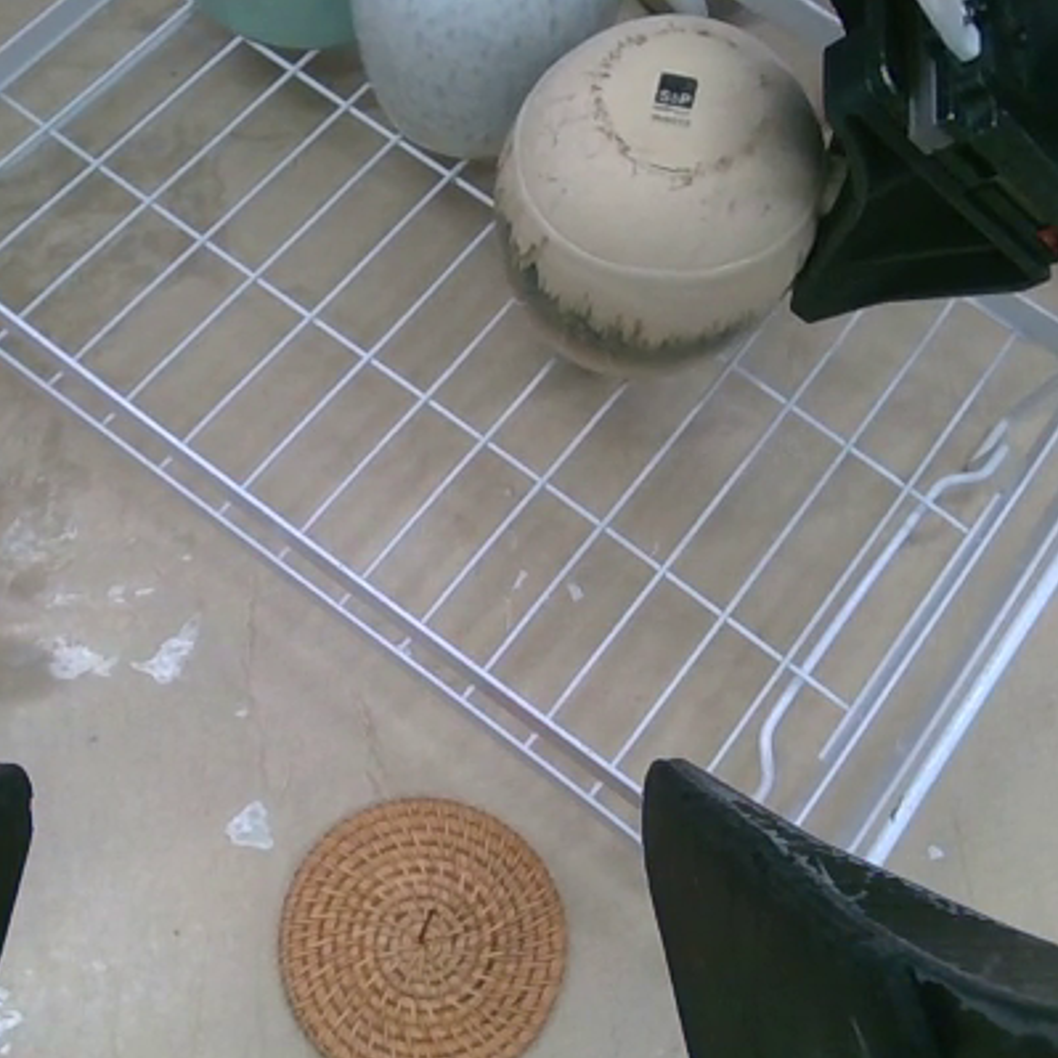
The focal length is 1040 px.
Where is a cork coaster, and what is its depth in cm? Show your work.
Position in the image: (422, 932)
Edges: (282, 943), (566, 943)
Span in pixels = 566 − 282 = 284 px
Physical span ≈ 9.9 cm
Depth = focal length × physical span / span in pixels = 1040 × 9.9 / 284 = 36.3 cm
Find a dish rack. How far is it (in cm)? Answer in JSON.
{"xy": [770, 563], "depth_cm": 40.9}
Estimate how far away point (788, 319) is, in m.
0.440
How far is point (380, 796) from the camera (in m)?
0.375
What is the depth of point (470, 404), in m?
0.421
